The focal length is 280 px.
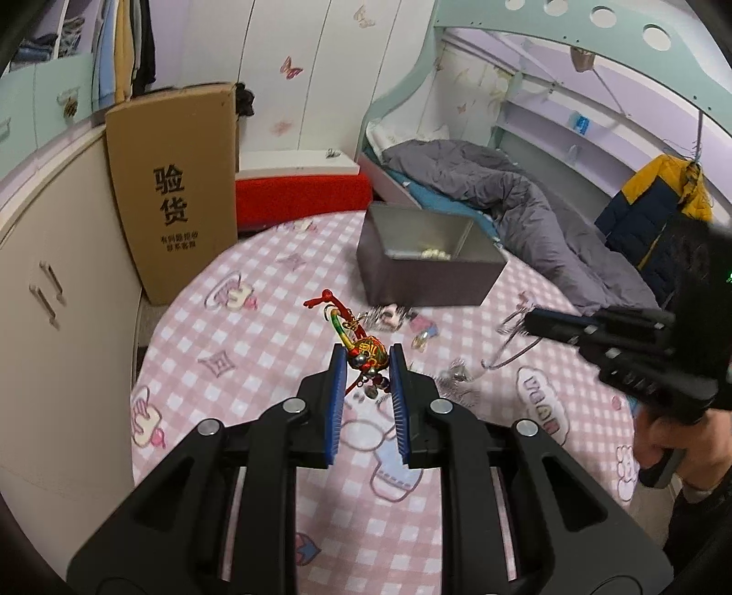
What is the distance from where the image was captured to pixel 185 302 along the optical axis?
23.1cm

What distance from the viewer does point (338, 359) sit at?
0.11 metres

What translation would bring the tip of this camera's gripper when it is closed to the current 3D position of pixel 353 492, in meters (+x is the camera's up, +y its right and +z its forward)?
(-0.106, -0.010, 0.021)

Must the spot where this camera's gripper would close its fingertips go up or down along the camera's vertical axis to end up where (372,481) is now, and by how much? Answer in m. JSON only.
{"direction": "down", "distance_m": 0.102}

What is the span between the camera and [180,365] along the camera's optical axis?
18.7cm

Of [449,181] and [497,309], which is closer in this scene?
[497,309]

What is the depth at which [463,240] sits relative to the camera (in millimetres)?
356

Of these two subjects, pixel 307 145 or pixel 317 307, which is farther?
pixel 307 145

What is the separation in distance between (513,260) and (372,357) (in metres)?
0.38

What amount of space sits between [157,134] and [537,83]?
2373 mm

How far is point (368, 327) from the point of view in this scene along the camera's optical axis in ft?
0.86

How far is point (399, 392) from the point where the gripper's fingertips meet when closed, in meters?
0.04

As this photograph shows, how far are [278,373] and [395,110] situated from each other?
176.6 cm

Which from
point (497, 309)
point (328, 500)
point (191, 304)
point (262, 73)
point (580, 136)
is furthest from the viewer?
point (580, 136)

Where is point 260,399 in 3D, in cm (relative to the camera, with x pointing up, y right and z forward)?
(-8.8, -8.1, 18.8)

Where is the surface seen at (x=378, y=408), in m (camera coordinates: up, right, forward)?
(-0.098, 0.008, 0.204)

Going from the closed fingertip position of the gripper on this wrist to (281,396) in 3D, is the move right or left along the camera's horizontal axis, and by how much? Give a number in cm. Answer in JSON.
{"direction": "left", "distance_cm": 6.6}

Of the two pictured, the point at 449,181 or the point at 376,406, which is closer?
the point at 376,406

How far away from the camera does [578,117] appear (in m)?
1.23

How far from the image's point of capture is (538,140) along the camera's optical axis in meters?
1.59

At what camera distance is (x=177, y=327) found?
210 millimetres

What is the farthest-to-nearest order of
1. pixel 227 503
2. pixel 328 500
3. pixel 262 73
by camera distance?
1. pixel 262 73
2. pixel 328 500
3. pixel 227 503

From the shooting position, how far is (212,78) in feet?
3.20

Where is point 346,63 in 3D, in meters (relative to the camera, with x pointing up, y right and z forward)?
(1.210, -0.122, 1.213)

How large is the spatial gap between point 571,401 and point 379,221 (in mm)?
305

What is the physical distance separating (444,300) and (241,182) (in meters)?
1.19

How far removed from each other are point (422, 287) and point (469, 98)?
201.2cm
